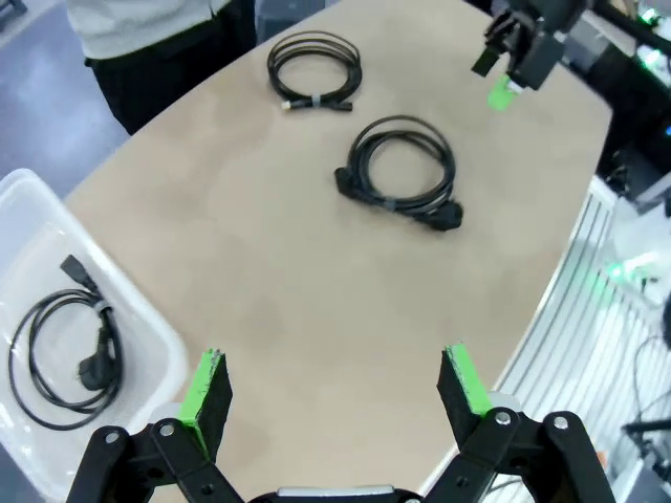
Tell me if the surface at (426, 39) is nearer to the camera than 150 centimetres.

Yes

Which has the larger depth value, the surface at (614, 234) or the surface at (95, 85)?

The surface at (95, 85), I'd say.

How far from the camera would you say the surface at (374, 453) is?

Roughly 38.0 centimetres.

